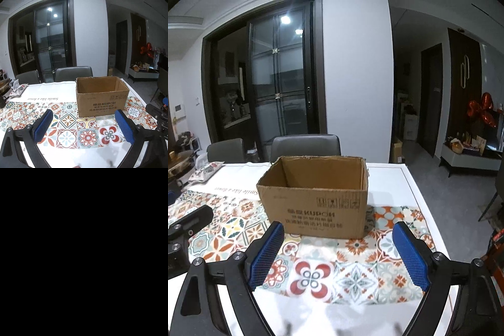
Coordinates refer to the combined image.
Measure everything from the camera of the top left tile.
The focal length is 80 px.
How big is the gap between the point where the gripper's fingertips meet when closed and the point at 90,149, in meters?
0.232

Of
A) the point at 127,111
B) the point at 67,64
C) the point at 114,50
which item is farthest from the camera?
the point at 114,50

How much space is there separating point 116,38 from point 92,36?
2.455 meters

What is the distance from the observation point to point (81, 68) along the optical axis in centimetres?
78.0

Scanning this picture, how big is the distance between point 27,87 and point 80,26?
1.238 m

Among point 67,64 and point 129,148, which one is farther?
point 67,64

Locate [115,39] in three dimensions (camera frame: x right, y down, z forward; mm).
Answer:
(1424, -2047, 3029)

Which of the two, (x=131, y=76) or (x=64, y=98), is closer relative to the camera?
(x=64, y=98)

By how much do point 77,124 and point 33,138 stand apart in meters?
0.319

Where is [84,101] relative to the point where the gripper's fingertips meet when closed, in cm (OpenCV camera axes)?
(0.1, 3.0, 19.0)

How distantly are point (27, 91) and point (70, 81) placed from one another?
1.454 ft

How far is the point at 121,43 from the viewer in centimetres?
262.0

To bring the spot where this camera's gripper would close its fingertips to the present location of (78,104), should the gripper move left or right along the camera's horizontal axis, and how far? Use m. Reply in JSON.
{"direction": "left", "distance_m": 0.024}

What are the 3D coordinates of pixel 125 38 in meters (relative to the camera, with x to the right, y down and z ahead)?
(1.492, -1.657, 2.215)

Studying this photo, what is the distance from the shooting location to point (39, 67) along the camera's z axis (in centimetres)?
150.7

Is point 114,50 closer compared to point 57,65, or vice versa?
point 57,65

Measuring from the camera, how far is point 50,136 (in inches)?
10.76

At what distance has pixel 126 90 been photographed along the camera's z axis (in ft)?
1.081

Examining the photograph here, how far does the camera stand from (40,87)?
676 mm

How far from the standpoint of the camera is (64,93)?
56.6cm

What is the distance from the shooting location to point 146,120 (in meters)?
0.302

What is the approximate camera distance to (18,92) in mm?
528

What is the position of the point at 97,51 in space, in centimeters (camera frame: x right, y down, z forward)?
(24.4, -58.8, 134.9)

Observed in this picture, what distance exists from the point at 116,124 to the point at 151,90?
2344 mm

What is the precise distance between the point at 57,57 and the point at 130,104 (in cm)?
146.7

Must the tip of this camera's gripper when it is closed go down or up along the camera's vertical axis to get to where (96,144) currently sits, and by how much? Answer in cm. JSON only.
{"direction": "down", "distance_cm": 19.8}

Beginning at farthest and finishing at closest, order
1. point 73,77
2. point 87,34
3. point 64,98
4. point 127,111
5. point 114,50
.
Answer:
point 114,50 → point 87,34 → point 73,77 → point 64,98 → point 127,111
